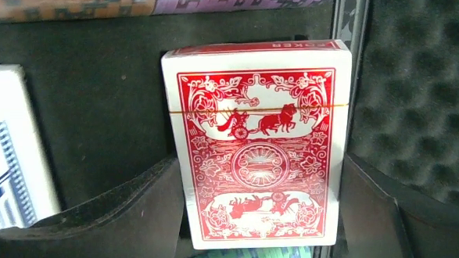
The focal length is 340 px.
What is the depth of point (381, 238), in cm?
9.3
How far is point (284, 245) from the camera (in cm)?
15.0
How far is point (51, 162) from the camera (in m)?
0.115
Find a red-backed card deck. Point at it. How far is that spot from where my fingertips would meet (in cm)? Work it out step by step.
Where the fingertips would meet: pixel (249, 152), depth ~ 14.9 cm
Red-backed card deck: pixel (258, 94), depth ~ 11.9 cm
Forward = object depth - fingertip depth = 11.9 - 14.9 = -3.0 cm
Right of the fingertips ~ 0.5 cm
Down from the fingertips ~ -2.4 cm
Total distance = sqrt(forward**2 + right**2 + down**2) = sqrt((-3.0)**2 + 0.5**2 + (-2.4)**2) = 3.9 cm
